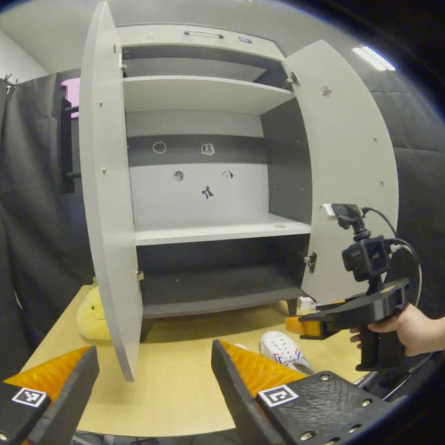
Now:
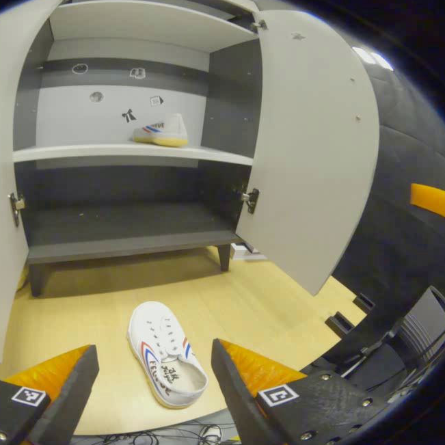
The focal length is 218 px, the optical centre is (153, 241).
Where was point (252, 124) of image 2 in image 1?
[307, 192]
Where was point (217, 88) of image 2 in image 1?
[274, 154]
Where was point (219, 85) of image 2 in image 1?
[274, 150]
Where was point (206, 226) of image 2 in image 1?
[278, 285]
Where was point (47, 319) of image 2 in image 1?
[151, 359]
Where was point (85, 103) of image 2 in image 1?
[171, 182]
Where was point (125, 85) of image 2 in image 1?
[199, 163]
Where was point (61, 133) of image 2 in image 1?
[155, 212]
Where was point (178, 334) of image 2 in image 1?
hidden
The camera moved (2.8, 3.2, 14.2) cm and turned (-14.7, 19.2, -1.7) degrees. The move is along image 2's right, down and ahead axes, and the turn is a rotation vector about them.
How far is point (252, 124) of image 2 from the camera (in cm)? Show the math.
In image 1: (307, 192)
Lens distortion: too large to triangulate
Depth by eye ~ 36.6 cm
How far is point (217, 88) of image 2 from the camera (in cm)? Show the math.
In image 1: (274, 154)
Lens distortion: too large to triangulate
Depth by eye ~ 42.9 cm
